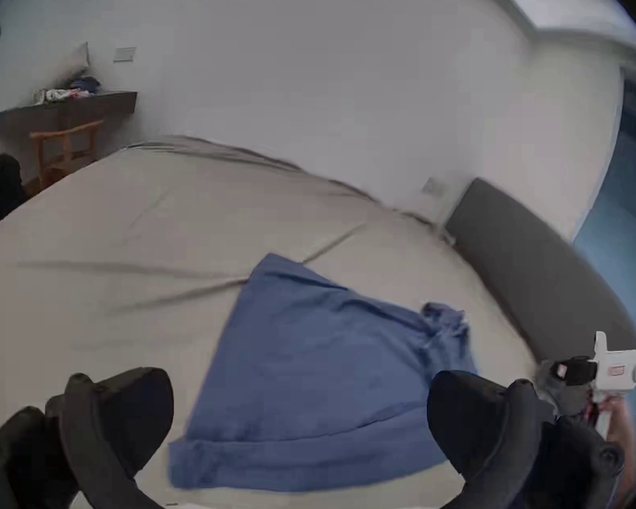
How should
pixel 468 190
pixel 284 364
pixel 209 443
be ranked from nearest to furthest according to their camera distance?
pixel 209 443 < pixel 284 364 < pixel 468 190

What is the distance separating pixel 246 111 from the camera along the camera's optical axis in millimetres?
1057

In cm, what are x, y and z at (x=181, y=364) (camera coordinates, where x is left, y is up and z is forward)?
(19.6, -15.9, 26.7)

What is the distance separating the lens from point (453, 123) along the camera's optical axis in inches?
45.86

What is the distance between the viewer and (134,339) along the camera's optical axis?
0.829ft

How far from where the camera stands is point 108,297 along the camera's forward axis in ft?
0.902

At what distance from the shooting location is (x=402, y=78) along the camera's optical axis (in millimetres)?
1011

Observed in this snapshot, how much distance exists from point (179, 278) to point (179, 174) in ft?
1.948

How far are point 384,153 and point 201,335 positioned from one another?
133.7cm

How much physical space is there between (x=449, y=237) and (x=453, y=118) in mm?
808

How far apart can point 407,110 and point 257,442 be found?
1.532m

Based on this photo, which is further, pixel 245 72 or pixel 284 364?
pixel 245 72

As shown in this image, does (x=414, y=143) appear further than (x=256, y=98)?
Yes

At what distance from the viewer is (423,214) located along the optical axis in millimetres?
1521

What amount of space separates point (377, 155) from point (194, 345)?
1337mm

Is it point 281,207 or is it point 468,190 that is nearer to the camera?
point 281,207

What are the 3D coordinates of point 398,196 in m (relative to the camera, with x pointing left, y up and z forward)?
(-0.529, 0.384, 1.431)

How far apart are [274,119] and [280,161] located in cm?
24.6

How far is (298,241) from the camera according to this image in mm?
717

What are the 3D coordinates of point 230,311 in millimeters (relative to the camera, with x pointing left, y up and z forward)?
(161, -106, 393)

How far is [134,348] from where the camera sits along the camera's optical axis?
0.243 metres

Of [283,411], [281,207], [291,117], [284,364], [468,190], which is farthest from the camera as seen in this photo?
[468,190]

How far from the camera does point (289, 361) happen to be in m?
0.335
